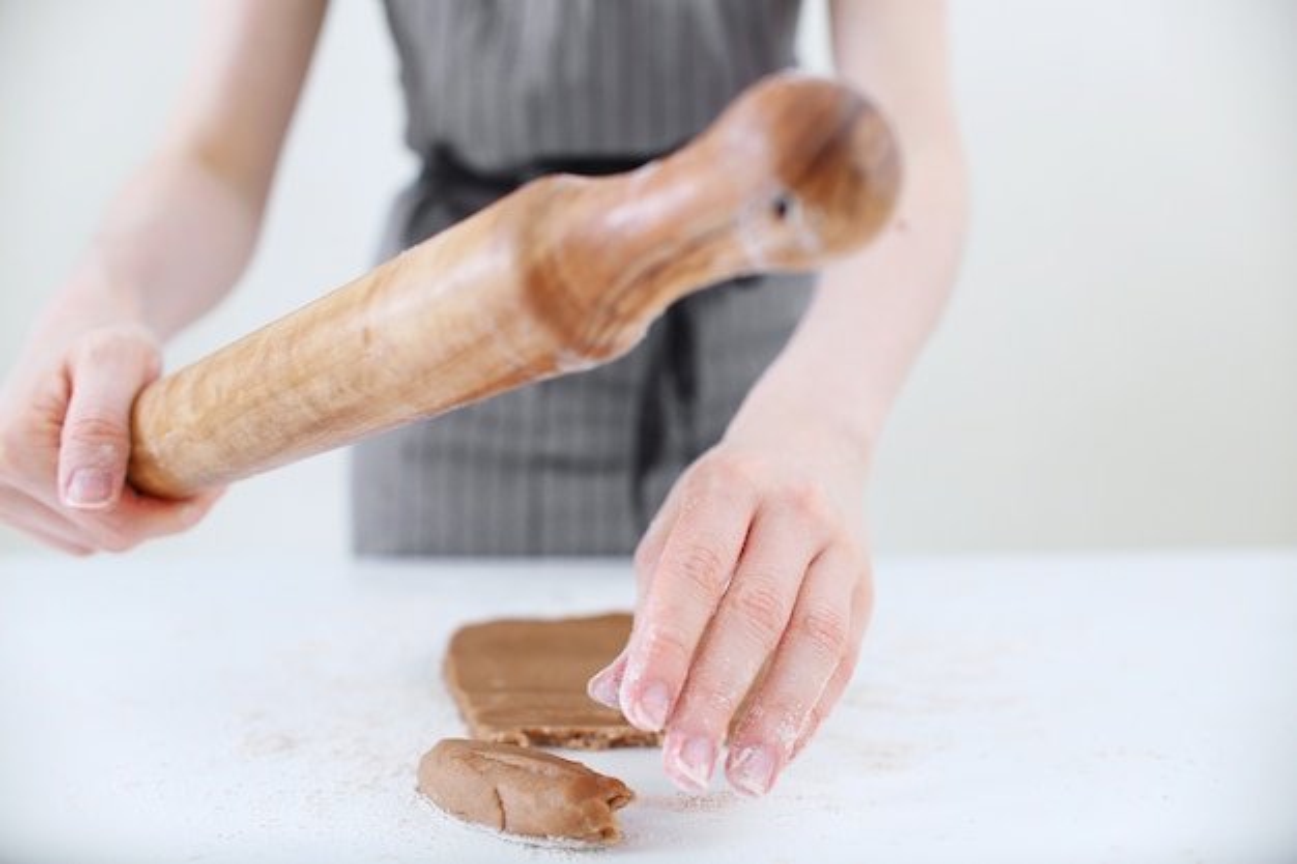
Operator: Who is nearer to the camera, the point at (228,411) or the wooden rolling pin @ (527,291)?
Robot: the wooden rolling pin @ (527,291)
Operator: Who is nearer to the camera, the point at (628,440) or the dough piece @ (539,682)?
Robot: the dough piece @ (539,682)
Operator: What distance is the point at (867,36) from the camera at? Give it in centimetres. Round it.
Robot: 116cm
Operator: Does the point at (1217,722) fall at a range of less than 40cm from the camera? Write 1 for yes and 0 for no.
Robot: 0
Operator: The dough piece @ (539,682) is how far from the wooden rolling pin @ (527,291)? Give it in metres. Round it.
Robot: 0.33m
